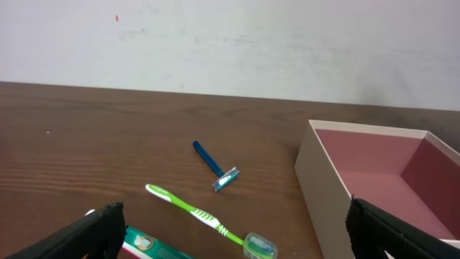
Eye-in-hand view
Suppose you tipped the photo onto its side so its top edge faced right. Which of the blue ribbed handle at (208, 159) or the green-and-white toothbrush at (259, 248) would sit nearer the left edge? the green-and-white toothbrush
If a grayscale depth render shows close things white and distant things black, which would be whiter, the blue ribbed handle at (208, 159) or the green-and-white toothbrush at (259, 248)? the green-and-white toothbrush
